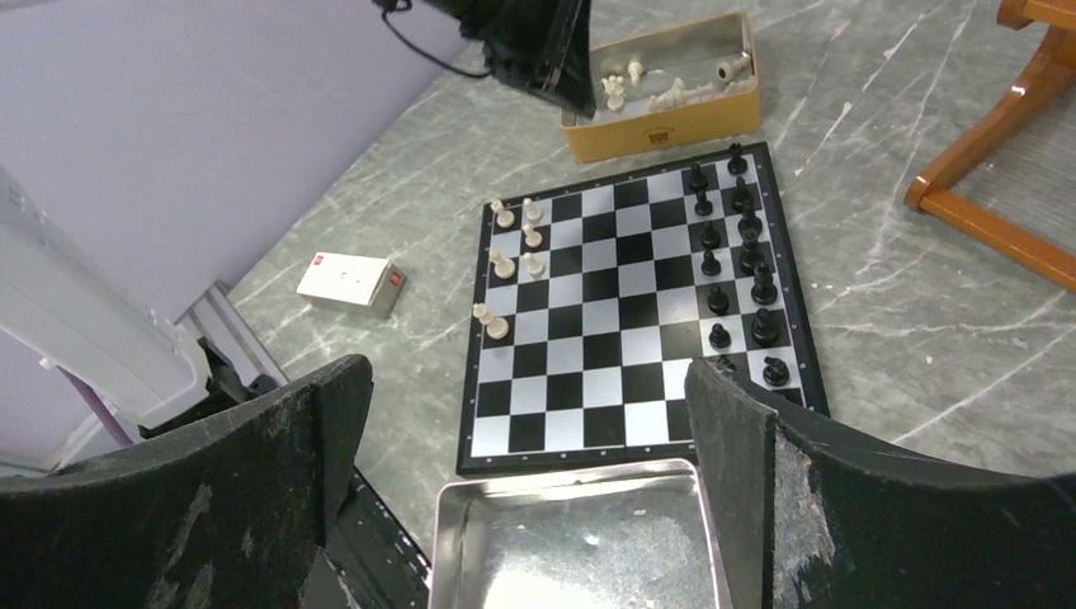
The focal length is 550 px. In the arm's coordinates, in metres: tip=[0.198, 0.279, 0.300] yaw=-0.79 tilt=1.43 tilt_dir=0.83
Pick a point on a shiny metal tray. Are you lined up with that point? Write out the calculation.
Shiny metal tray: at (451, 546)
Where the gripper would land if lowered vertically: (683, 535)
Gap right in the picture ≈ -0.170 m
Gap up in the picture ≈ -0.001 m
Picture right, in the arm's axes = (cos(yaw), sin(yaw)) = (cos(-0.79), sin(-0.79)) = (0.704, -0.710)
Picture up, in the arm's axes = (-sin(yaw), cos(yaw)) = (0.710, 0.704)
Move = gap right * picture right + gap up * picture up = -0.170 * (0.704, -0.710) + (-0.001) * (0.710, 0.704) = (-0.120, 0.120) m
New position = tip + move = (0.198, 0.279) + (-0.120, 0.120) = (0.078, 0.399) m
Distance to move = sqrt((-0.120)^2 + 0.120^2) = 0.170 m
Lined up (within 0.02 m)? 0.170 >= 0.02, so no
